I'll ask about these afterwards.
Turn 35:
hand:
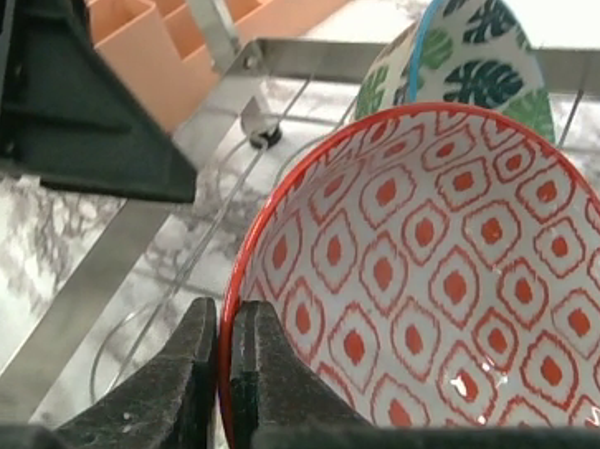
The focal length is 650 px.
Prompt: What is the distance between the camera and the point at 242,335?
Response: 11.7 cm

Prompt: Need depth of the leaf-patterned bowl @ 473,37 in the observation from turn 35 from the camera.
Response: 29.0 cm

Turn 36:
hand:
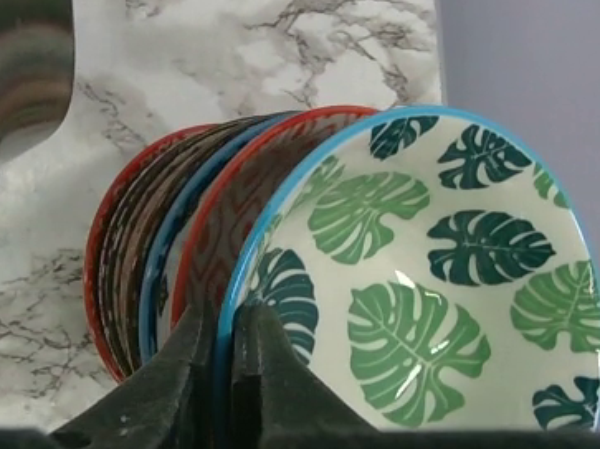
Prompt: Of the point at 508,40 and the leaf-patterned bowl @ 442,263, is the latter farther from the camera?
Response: no

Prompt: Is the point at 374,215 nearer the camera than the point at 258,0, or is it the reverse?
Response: the point at 374,215

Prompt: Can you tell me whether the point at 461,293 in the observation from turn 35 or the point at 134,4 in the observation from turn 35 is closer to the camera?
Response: the point at 461,293 in the observation from turn 35

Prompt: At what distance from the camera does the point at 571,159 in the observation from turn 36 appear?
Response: 38.4 cm

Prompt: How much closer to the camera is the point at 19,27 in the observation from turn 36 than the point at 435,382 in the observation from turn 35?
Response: 8.2 cm

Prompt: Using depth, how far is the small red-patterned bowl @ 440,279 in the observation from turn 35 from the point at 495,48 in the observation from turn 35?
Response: 15.2 cm

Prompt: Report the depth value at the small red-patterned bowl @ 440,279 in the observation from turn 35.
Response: 18.7 cm

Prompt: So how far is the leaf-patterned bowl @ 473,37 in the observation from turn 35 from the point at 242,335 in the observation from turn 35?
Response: 21.9 cm

